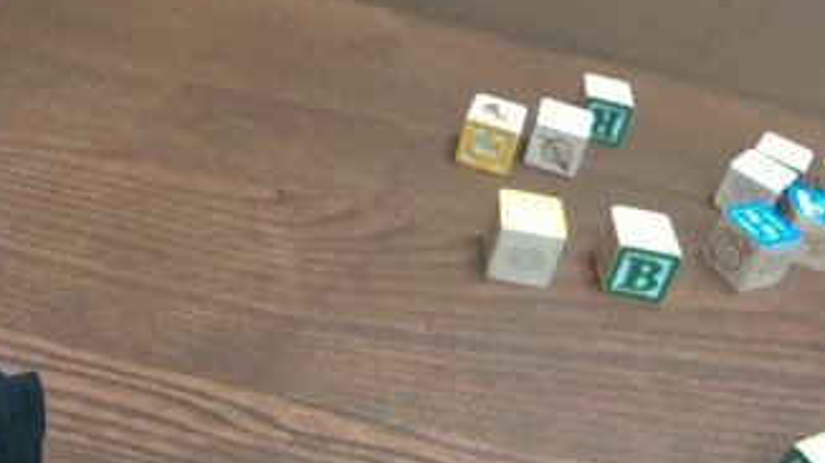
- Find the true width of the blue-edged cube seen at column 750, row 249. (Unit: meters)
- The blue-edged cube seen at column 750, row 249: about 0.043 m.
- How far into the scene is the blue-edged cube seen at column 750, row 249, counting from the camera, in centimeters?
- Roughly 40.7 cm from the viewpoint.
